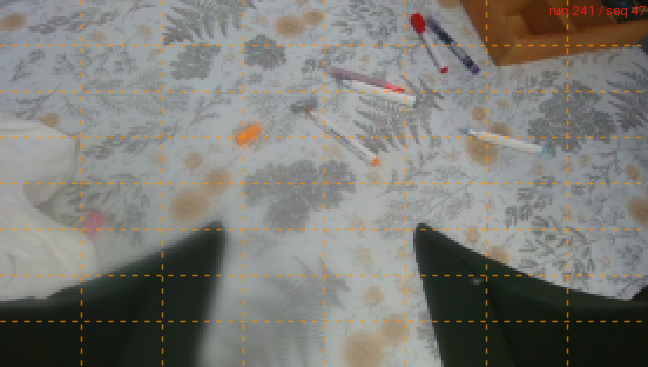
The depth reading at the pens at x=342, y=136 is 40.2 cm.
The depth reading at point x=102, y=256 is 33.0 cm.
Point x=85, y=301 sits 6.4 cm from the camera.
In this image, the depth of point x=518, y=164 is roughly 42.5 cm.
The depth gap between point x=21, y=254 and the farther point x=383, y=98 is 15.4 cm.
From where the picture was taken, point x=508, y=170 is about 41.9 cm away.
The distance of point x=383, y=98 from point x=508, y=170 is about 18.6 cm.
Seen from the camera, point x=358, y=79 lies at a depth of 43.4 cm.
